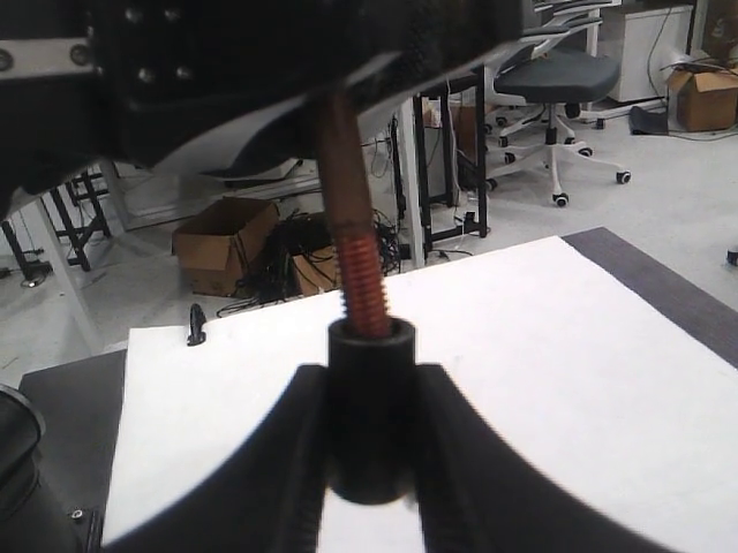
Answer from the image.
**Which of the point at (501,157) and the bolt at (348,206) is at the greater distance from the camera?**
point at (501,157)

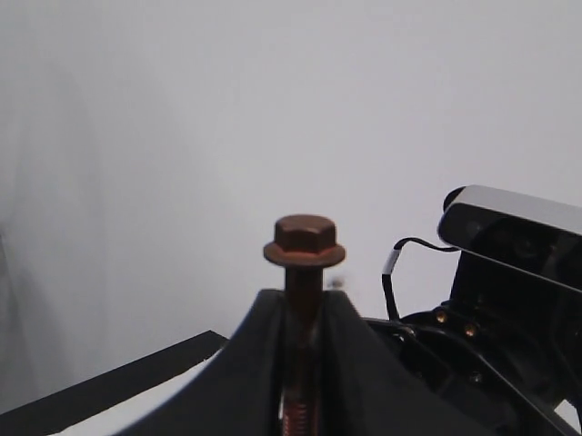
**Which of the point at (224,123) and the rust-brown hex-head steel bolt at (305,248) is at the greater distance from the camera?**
point at (224,123)

